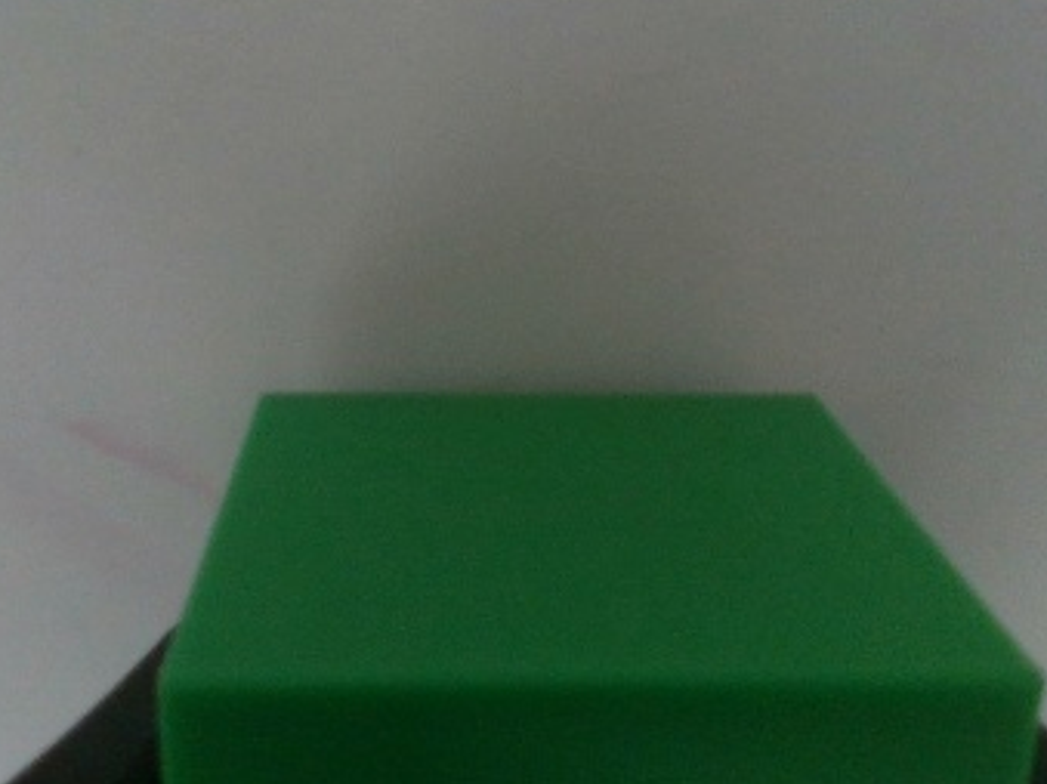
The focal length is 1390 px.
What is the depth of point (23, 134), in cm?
12.6
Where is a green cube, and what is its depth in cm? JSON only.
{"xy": [594, 671], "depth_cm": 7.9}
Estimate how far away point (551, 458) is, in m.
0.11
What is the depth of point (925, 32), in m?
0.13
